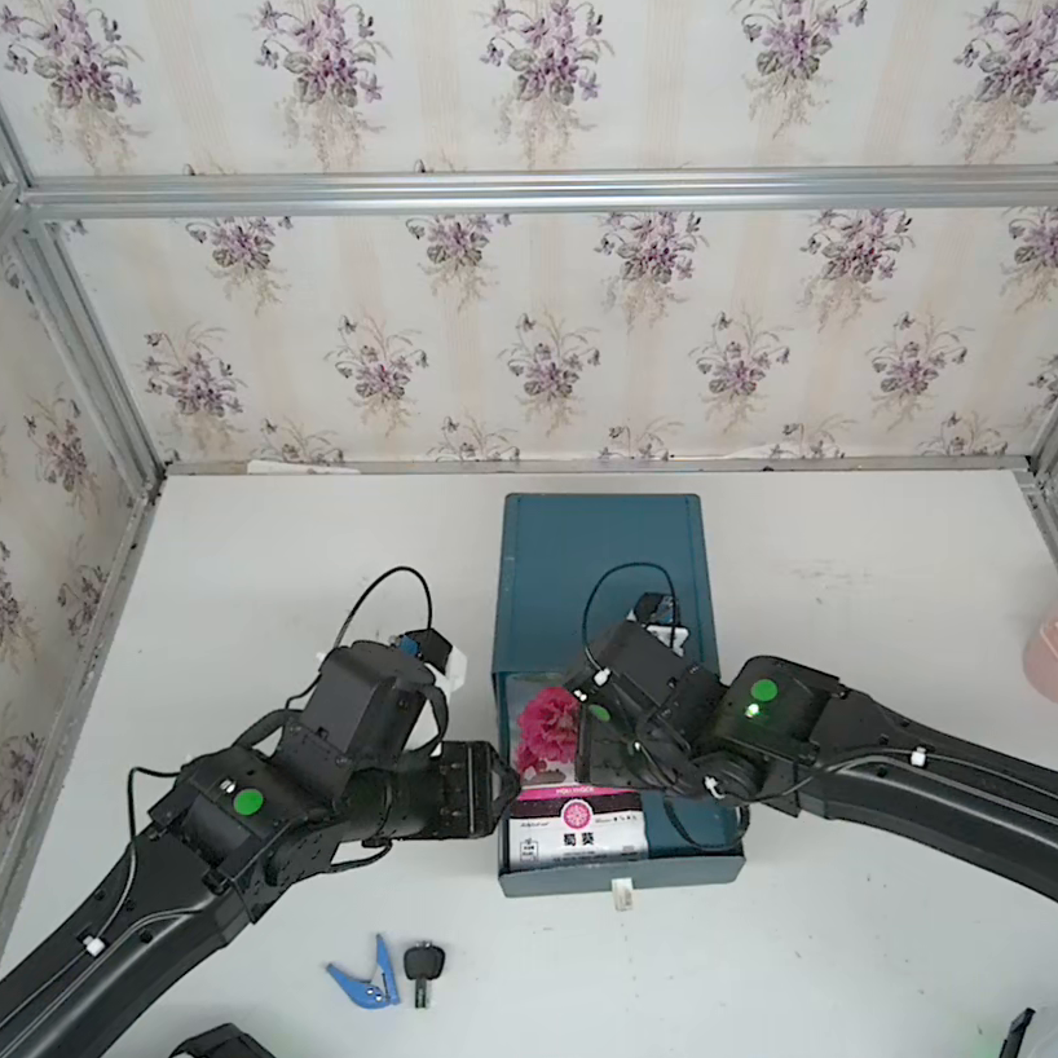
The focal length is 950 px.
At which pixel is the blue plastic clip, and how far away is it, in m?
(380, 991), 0.801 m
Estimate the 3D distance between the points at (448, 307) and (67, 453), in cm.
46.9
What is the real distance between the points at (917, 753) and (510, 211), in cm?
73.9
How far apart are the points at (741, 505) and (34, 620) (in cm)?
84.4
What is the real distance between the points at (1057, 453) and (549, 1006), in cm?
93.9
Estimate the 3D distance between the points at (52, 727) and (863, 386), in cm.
103.2
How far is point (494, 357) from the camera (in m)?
1.15
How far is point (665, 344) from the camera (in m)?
1.14
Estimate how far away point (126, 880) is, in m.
0.47
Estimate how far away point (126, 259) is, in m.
1.03
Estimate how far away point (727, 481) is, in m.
1.24
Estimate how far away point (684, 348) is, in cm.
114.6
